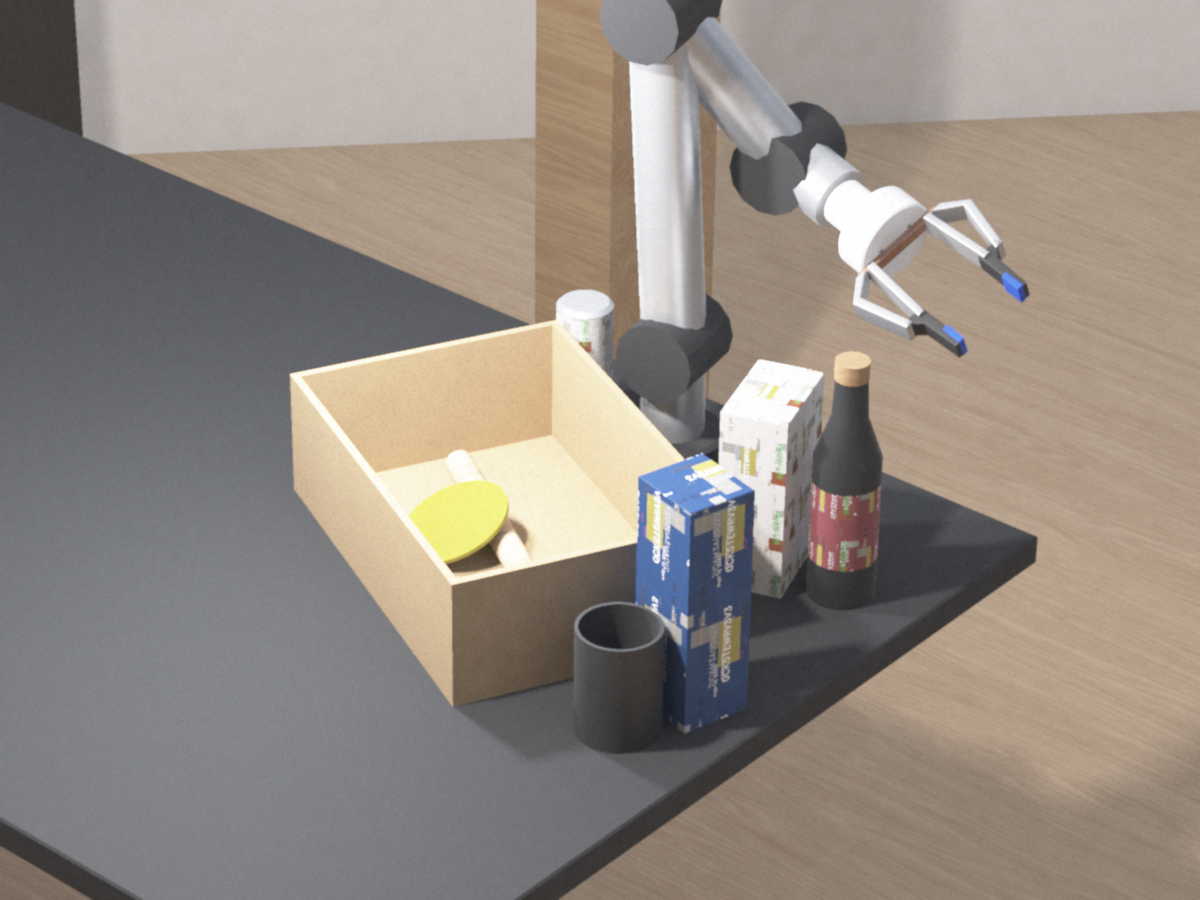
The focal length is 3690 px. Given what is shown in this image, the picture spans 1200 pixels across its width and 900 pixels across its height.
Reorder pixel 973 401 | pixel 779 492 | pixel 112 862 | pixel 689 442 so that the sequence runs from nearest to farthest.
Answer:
pixel 112 862 → pixel 779 492 → pixel 689 442 → pixel 973 401

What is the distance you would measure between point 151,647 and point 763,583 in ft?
1.74

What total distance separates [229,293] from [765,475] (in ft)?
2.48

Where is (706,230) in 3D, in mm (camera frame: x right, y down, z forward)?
(136, -281, 4718)

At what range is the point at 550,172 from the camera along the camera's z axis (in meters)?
4.58

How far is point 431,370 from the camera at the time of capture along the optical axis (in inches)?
131.79

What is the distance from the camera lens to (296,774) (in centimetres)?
297.2

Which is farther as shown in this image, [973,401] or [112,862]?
[973,401]

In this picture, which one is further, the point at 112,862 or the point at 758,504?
the point at 758,504

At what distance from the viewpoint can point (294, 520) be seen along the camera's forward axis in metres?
3.31

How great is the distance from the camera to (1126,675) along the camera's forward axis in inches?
180.45

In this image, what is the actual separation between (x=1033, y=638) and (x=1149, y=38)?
160.1 centimetres

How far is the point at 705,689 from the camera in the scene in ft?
9.90

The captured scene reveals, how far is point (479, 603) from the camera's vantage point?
9.900ft

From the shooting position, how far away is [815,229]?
562.5 centimetres

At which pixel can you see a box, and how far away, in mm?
(698, 585), 2960 mm

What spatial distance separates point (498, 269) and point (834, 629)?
239.8cm

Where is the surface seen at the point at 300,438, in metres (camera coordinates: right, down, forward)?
(-0.268, -0.010, 3.305)
